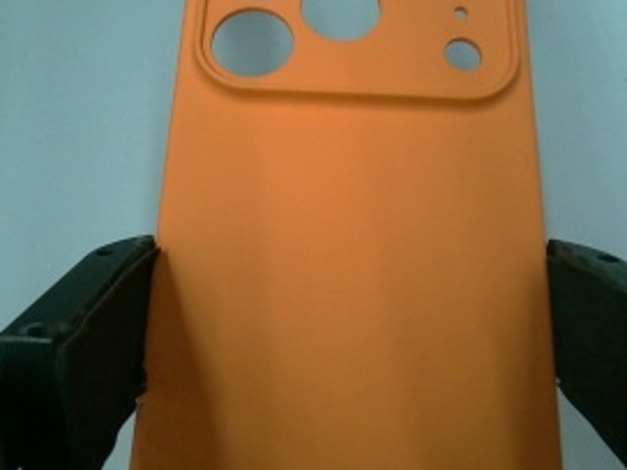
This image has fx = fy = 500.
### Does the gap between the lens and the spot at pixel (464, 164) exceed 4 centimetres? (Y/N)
Y

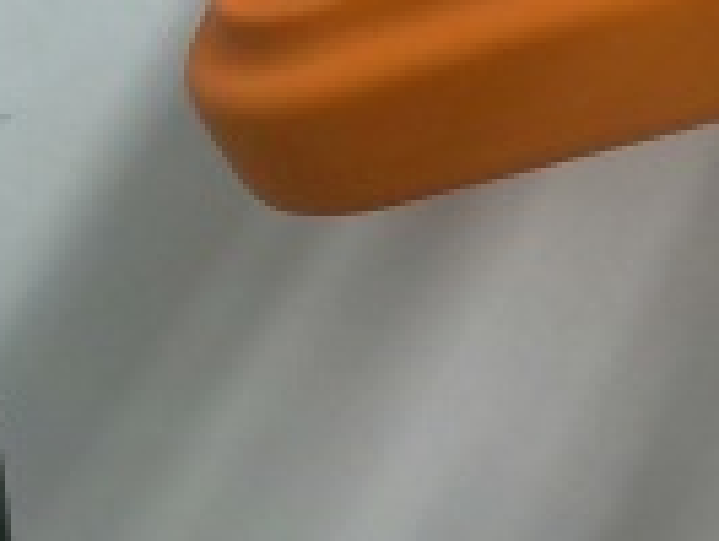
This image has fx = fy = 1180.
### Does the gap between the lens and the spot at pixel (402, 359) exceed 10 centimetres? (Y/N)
Y

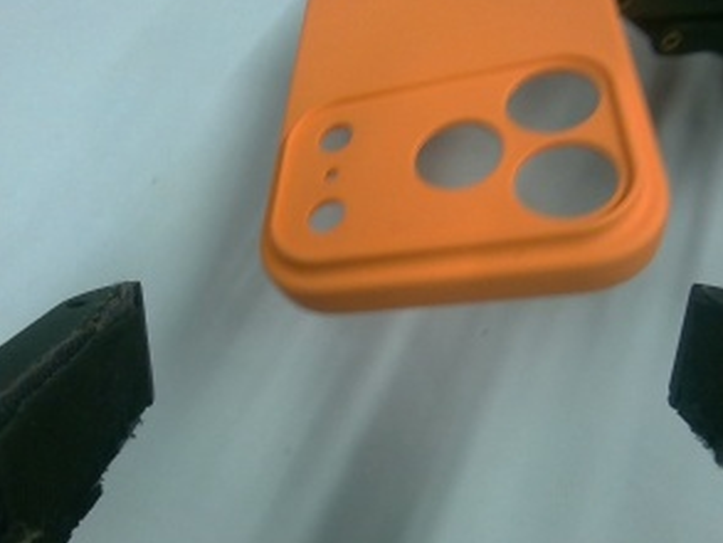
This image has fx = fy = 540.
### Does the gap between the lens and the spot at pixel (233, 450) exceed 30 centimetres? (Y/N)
N

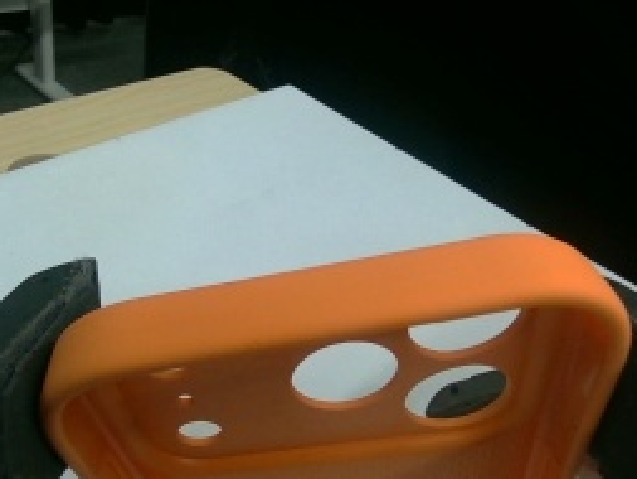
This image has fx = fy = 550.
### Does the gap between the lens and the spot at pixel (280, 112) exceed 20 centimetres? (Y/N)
Y

